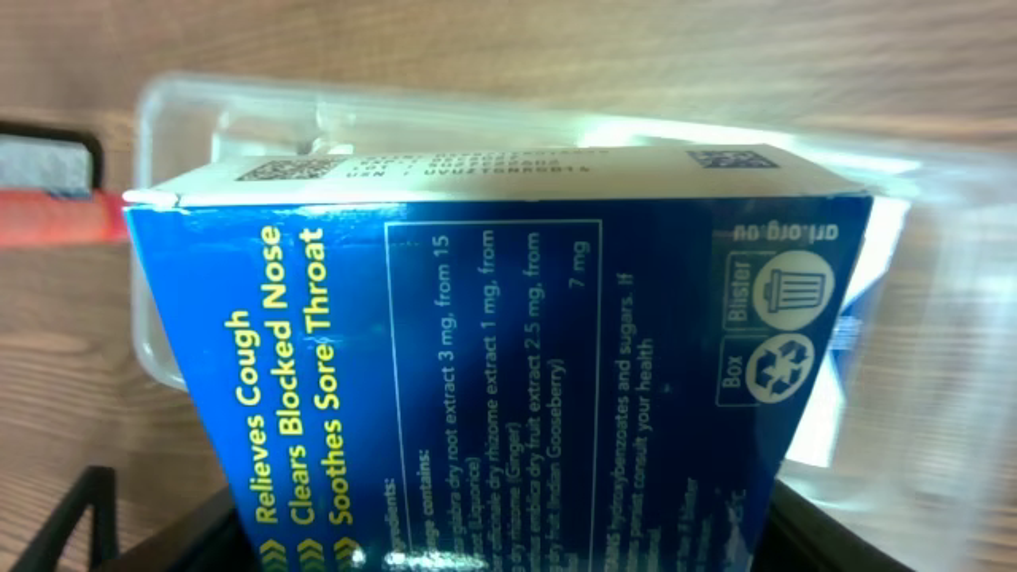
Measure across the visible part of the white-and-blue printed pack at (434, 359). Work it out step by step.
True size ≈ 7.6 cm
Endpoints: (177, 359), (820, 359)
Size in pixels = 820 - 177 = 643 px
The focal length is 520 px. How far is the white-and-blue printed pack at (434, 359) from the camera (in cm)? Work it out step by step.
Distance = focal length × true size / size in pixels = 520 × 7.6 / 643 = 6.1 cm
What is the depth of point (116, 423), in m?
0.379
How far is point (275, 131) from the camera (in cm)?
31.0
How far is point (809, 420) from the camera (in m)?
0.250
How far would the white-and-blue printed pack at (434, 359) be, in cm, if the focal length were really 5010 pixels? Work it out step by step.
Distance = focal length × true size / size in pixels = 5010 × 7.6 / 643 = 59.2 cm
